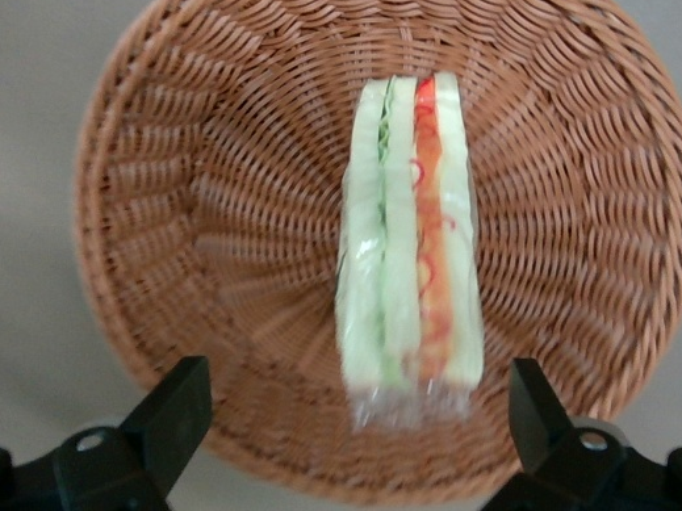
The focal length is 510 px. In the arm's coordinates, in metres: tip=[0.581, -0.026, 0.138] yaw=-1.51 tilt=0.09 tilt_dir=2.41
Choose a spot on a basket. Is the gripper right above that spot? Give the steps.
Basket: pixel (203, 143)
Where the gripper would land: (367, 350)
Offset right in the image ≈ -0.101 m
Offset up in the image ≈ 0.058 m
Image right, in the arm's axes = (cos(yaw), sin(yaw)) = (cos(-1.51), sin(-1.51)) = (0.061, -0.998)
Image up, in the arm's axes = (-sin(yaw), cos(yaw)) = (0.998, 0.061)
Move = offset right * image right + offset up * image up = -0.101 * (0.061, -0.998) + 0.058 * (0.998, 0.061) = (0.052, 0.104) m
Goal = tip + move = (0.581, -0.026) + (0.052, 0.104) = (0.633, 0.078) m
Length of the move = sqrt(0.052^2 + 0.104^2) = 0.116 m
Lined up (within 0.02 m)? 0.116 >= 0.02, so no
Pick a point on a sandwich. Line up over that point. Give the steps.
Sandwich: pixel (409, 242)
Where the gripper would land: (367, 350)
Offset right in the image ≈ 0.014 m
Offset up in the image ≈ 0.029 m
Image right, in the arm's axes = (cos(yaw), sin(yaw)) = (cos(-1.51), sin(-1.51)) = (0.061, -0.998)
Image up, in the arm's axes = (-sin(yaw), cos(yaw)) = (0.998, 0.061)
Move = offset right * image right + offset up * image up = 0.014 * (0.061, -0.998) + 0.029 * (0.998, 0.061) = (0.030, -0.012) m
Goal = tip + move = (0.581, -0.026) + (0.030, -0.012) = (0.611, -0.038) m
Length of the move = sqrt(0.030^2 + (-0.012)^2) = 0.032 m
Already lined up (within 0.02 m)? 0.032 >= 0.02, so no
